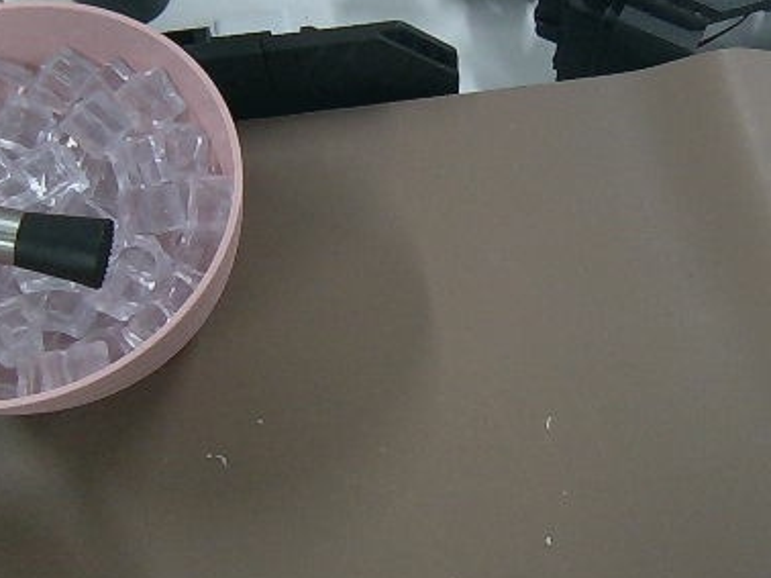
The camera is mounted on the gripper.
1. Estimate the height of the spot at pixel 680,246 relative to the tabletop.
roughly 0 mm
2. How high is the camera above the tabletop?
roughly 476 mm
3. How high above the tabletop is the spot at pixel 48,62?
roughly 69 mm
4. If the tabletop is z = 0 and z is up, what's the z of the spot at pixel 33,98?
roughly 64 mm
